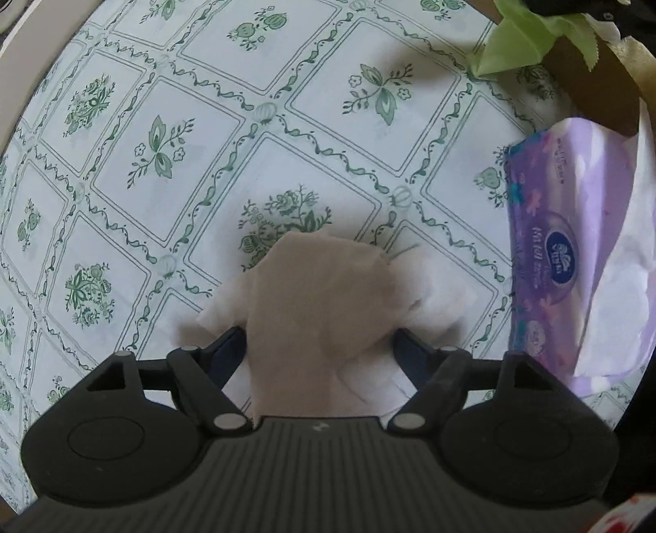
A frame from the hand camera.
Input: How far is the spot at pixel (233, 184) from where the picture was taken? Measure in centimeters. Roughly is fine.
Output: About 15 cm.
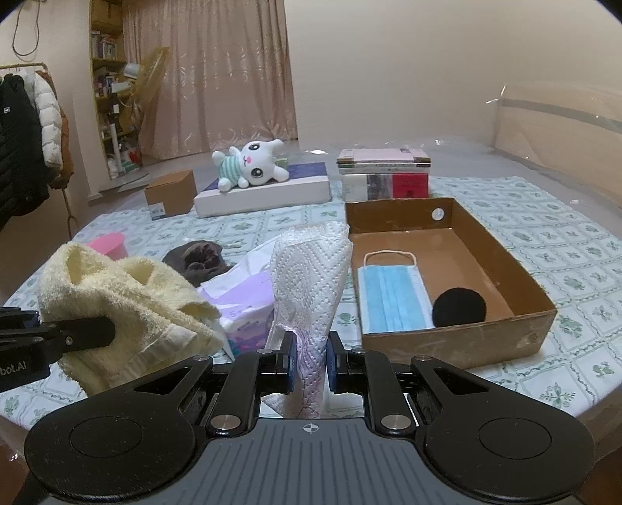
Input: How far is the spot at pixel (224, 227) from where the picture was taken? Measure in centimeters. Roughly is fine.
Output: About 65 cm.
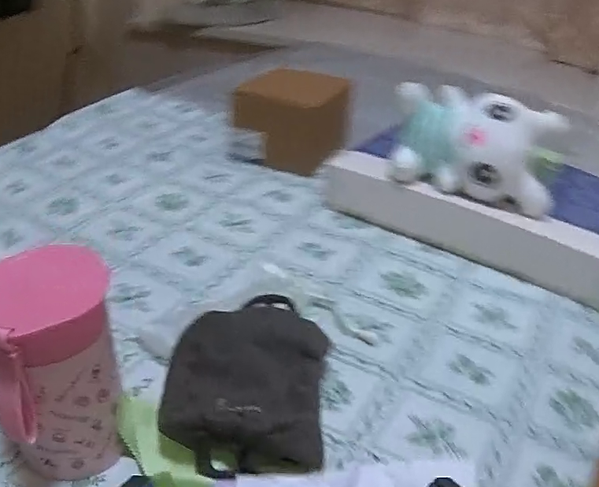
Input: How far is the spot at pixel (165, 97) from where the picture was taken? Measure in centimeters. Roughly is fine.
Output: About 102 cm.
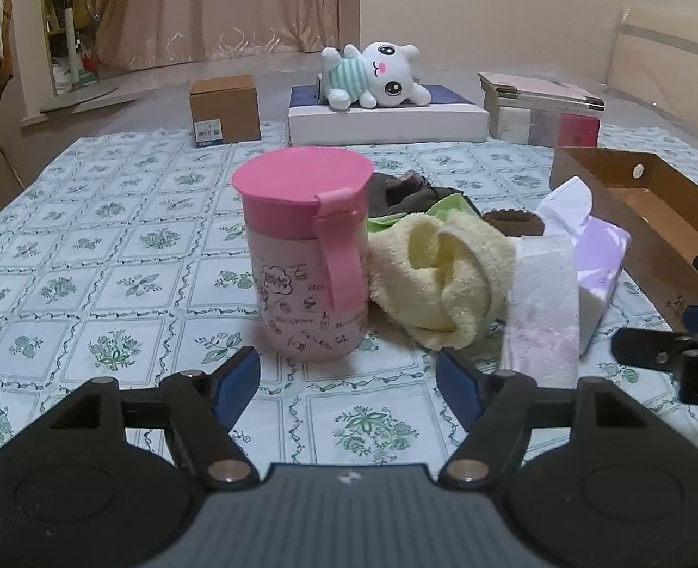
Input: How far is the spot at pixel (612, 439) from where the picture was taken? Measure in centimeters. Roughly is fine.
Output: About 6 cm.
